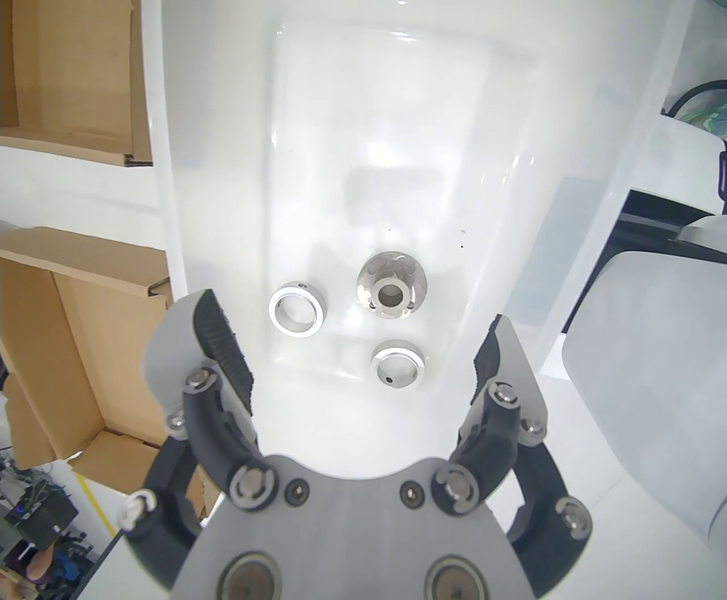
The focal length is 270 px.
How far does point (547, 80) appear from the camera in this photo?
0.157 m

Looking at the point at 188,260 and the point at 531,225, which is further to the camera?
the point at 188,260

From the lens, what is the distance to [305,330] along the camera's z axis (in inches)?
9.58

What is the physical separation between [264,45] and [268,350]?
0.245 meters

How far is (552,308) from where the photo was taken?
21.3 centimetres

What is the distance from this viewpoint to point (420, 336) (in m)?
0.240

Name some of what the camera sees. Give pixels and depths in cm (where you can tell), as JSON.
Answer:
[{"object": "smaller collar", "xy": [397, 364], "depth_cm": 24.5}, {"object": "wide ring collar", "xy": [295, 310]}, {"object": "flanged hub", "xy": [392, 292], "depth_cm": 20.8}, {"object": "clear tray", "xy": [317, 142]}]

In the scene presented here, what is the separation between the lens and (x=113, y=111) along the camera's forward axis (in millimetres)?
201

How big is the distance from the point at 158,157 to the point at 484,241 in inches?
8.07

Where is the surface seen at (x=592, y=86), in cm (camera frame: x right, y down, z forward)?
(14.8, -13.5, 15.2)

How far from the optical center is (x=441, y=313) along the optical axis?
0.750 ft

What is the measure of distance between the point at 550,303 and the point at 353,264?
160mm

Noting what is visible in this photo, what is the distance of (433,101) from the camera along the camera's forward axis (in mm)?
172

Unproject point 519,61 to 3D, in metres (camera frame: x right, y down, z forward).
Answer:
(0.103, -0.150, 0.156)

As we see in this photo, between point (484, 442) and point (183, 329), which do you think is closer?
point (484, 442)

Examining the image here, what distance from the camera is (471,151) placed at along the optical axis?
179mm

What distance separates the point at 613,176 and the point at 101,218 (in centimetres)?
42.0

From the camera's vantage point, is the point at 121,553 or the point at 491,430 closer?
the point at 491,430
